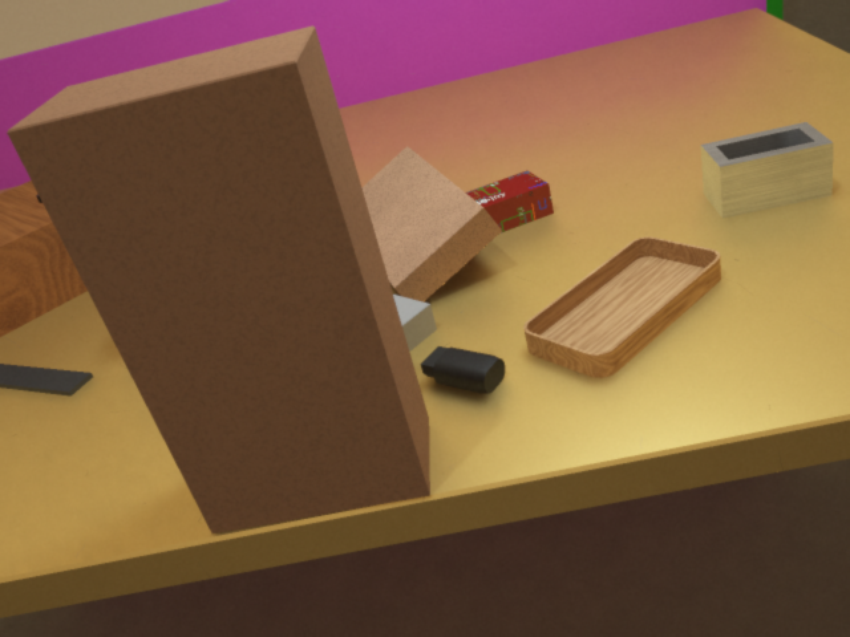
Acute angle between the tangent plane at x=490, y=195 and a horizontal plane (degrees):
0
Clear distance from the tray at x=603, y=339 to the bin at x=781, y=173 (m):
0.069
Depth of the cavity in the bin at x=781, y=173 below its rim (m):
0.032
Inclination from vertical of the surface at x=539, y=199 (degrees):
0
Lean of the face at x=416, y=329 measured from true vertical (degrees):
0
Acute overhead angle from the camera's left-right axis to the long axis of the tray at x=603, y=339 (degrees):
43
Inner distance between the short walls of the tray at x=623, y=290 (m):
0.130
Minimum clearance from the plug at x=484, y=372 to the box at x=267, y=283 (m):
0.027
